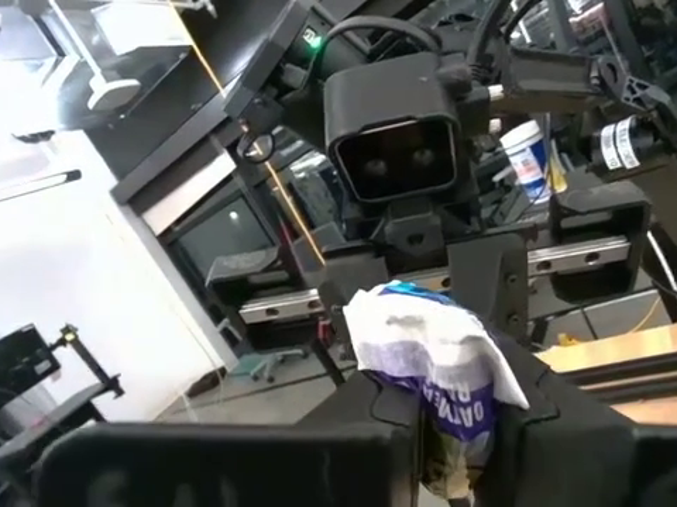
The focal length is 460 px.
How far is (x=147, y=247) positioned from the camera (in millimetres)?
4320

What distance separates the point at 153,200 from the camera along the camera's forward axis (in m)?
4.336

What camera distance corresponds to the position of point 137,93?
3.730m

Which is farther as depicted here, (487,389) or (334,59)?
(334,59)

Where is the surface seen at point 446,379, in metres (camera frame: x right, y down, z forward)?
(0.017, 0.020, 0.070)

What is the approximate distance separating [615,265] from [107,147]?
15.172 ft

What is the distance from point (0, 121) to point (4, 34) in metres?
0.850

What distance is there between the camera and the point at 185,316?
172.47 inches

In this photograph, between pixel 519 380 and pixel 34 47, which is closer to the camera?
pixel 519 380

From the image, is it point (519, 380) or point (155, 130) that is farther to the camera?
point (155, 130)

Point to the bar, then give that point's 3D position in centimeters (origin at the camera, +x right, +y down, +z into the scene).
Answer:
[432, 351], at (1.5, 1.6, 7.1)

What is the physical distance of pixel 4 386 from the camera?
2909mm

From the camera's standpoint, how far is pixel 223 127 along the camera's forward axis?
3824 mm

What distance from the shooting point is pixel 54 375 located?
3056 millimetres

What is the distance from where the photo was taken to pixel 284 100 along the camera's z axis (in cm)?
22.5

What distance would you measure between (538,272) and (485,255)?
0.036 meters

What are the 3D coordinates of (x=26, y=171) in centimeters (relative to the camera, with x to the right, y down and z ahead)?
(-248.5, -66.0, 390.8)

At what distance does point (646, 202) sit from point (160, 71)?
396.9 cm
